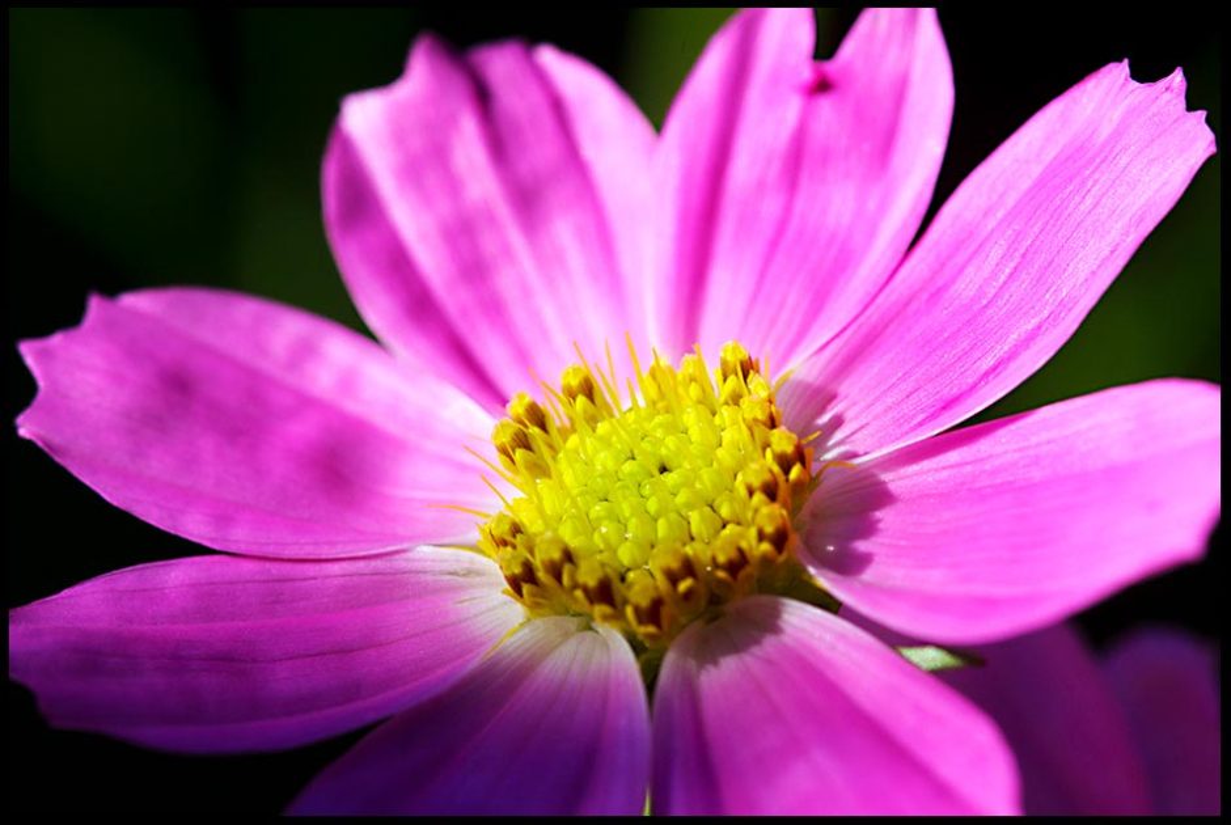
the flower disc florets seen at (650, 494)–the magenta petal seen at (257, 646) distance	0.7 inches
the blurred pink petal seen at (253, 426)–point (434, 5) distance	1.3 inches
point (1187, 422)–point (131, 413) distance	1.9 inches
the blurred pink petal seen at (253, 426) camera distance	4.4 inches
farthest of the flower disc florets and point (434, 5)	point (434, 5)
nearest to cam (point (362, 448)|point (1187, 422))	point (1187, 422)
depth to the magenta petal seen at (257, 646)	3.9 inches
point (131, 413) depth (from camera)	4.3 inches
